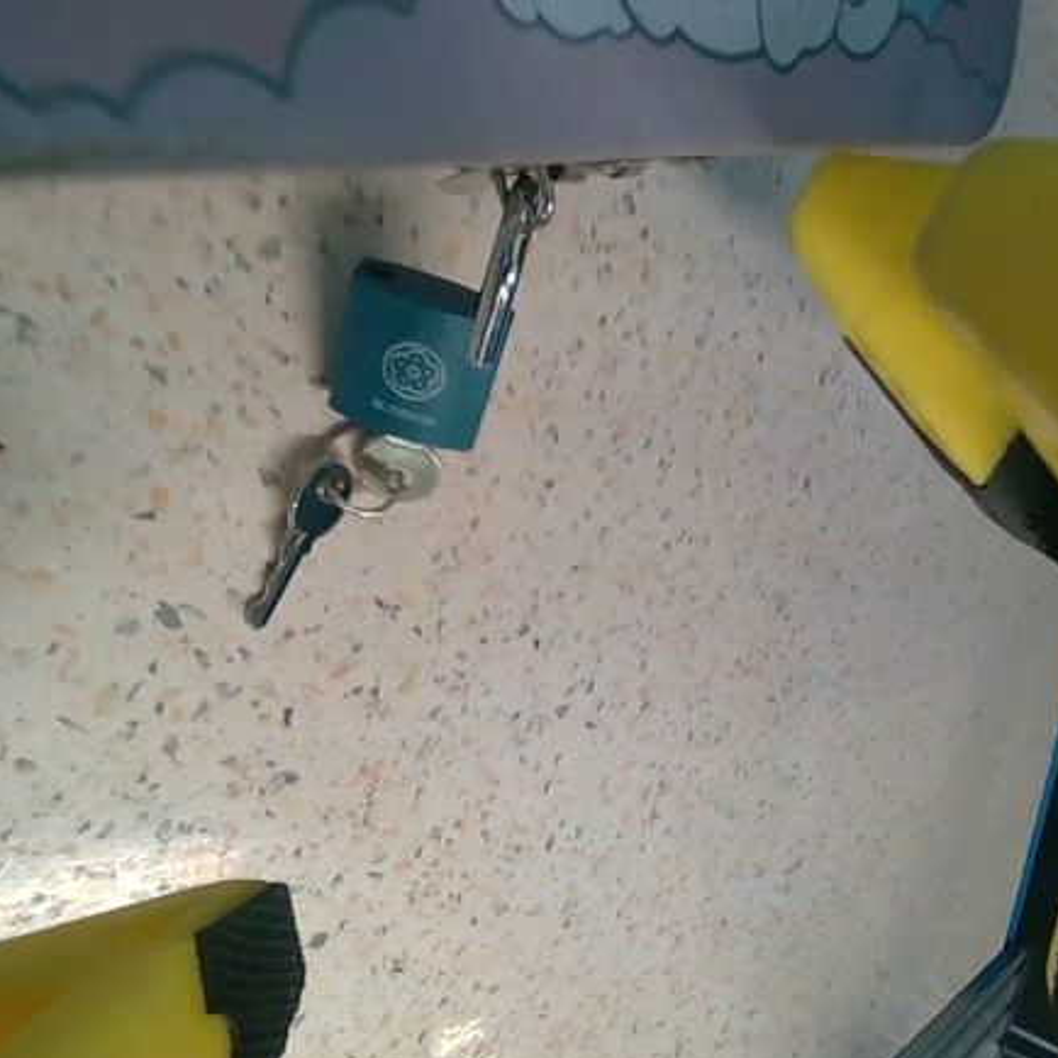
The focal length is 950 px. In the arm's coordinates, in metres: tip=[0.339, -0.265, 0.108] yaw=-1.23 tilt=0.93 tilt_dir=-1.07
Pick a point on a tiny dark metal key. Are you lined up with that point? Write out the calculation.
Tiny dark metal key: at (291, 557)
Where the gripper would land if it went straight down: (184, 677)
Gap right in the picture ≈ 0.019 m
Gap up in the picture ≈ 0.015 m
Picture right, in the arm's axes = (cos(yaw), sin(yaw)) = (cos(-1.23), sin(-1.23)) = (0.334, -0.942)
Picture up, in the arm's axes = (-sin(yaw), cos(yaw)) = (0.942, 0.334)
Move = gap right · picture right + gap up · picture up = 0.019 · (0.334, -0.942) + 0.015 · (0.942, 0.334) = (0.020, -0.013) m
Goal = tip + move = (0.339, -0.265) + (0.020, -0.013) = (0.359, -0.278) m
Distance to move = √(0.020² + (-0.013)²) = 0.024 m
Lined up (within 0.02 m)? 0.024 ≥ 0.02, so no
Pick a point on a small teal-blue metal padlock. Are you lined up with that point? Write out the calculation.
Small teal-blue metal padlock: at (408, 366)
Where the gripper would land if it went straight down: (184, 677)
Gap right in the picture ≈ 0.035 m
Gap up in the picture ≈ 0.046 m
Picture right, in the arm's axes = (cos(yaw), sin(yaw)) = (cos(-1.23), sin(-1.23)) = (0.334, -0.942)
Picture up, in the arm's axes = (-sin(yaw), cos(yaw)) = (0.942, 0.334)
Move = gap right · picture right + gap up · picture up = 0.035 · (0.334, -0.942) + 0.046 · (0.942, 0.334) = (0.055, -0.018) m
Goal = tip + move = (0.339, -0.265) + (0.055, -0.018) = (0.394, -0.283) m
Distance to move = √(0.055² + (-0.018)²) = 0.058 m
Lined up (within 0.02 m)? 0.058 ≥ 0.02, so no
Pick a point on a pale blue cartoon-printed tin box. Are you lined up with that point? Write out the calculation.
Pale blue cartoon-printed tin box: at (440, 62)
Where the gripper would land if it went straight down: (184, 677)
Gap right in the picture ≈ -0.003 m
Gap up in the picture ≈ 0.078 m
Picture right, in the arm's axes = (cos(yaw), sin(yaw)) = (cos(-1.23), sin(-1.23)) = (0.334, -0.942)
Picture up, in the arm's axes = (-sin(yaw), cos(yaw)) = (0.942, 0.334)
Move = gap right · picture right + gap up · picture up = -0.003 · (0.334, -0.942) + 0.078 · (0.942, 0.334) = (0.072, 0.029) m
Goal = tip + move = (0.339, -0.265) + (0.072, 0.029) = (0.411, -0.236) m
Distance to move = √(0.072² + 0.029²) = 0.078 m
Lined up (within 0.02 m)? 0.078 ≥ 0.02, so no
